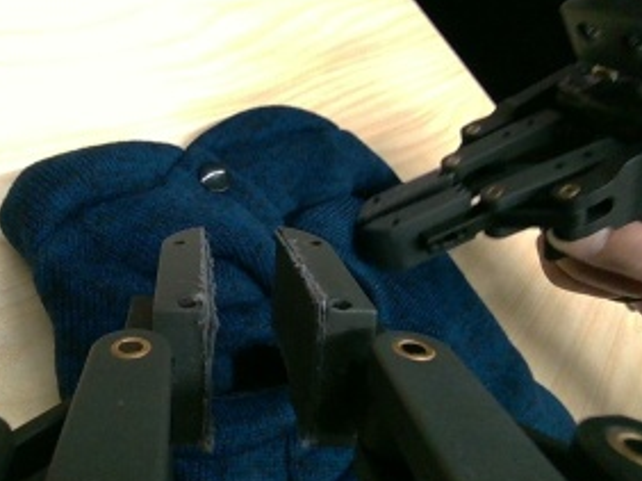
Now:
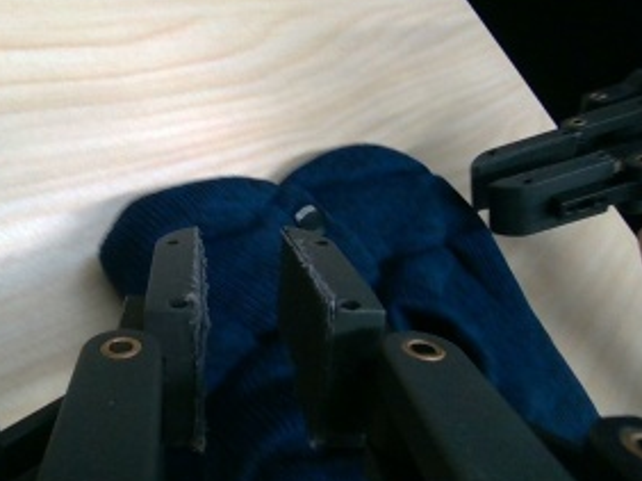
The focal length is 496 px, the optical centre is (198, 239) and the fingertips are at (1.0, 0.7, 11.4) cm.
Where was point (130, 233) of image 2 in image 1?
[23, 196]
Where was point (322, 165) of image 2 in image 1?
[228, 127]
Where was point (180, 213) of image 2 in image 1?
[74, 174]
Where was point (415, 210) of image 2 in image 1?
[320, 163]
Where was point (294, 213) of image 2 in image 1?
[201, 174]
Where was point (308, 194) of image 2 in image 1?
[212, 155]
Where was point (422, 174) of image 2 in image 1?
[328, 130]
